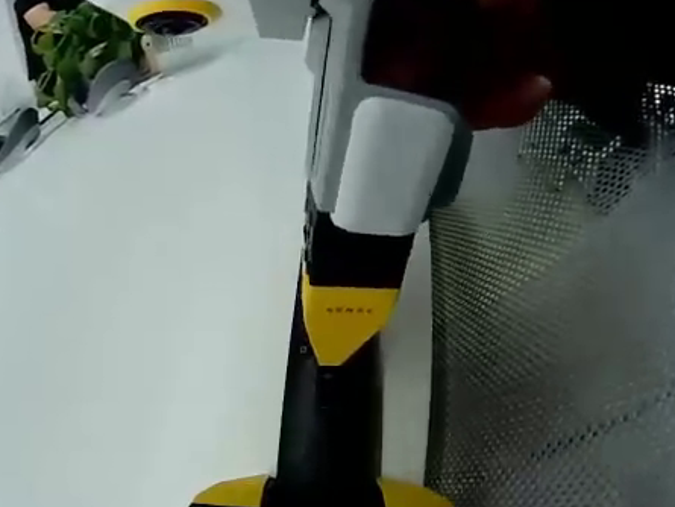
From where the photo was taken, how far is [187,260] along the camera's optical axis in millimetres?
178

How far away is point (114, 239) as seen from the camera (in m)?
0.19

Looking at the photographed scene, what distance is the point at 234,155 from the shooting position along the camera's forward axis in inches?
9.93

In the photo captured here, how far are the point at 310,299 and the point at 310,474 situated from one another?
0.07 metres

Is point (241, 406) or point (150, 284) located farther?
point (150, 284)

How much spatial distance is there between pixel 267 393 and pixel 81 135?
0.49 m

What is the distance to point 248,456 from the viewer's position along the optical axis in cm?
11.0

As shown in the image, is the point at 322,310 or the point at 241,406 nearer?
the point at 322,310

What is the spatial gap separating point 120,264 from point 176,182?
0.277 ft

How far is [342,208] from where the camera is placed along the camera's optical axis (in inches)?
2.51

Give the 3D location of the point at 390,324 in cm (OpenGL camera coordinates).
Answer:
(2.6, -3.4, -15.3)

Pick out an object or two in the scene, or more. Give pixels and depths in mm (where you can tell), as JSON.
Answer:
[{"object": "potted green plant", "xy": [85, 47]}, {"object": "white table", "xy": [113, 324], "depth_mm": 149}, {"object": "white perforated mesh sheet", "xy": [598, 369]}, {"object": "yellow-lidded round container", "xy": [167, 15]}]

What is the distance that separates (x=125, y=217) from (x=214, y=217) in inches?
3.22

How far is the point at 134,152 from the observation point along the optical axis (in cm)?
27.7

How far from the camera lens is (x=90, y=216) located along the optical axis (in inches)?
8.46

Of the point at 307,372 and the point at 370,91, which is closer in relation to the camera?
the point at 370,91

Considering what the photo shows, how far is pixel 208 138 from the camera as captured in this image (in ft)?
0.91

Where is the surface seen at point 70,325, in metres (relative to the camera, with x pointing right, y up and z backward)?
(-0.169, -0.036, -0.147)
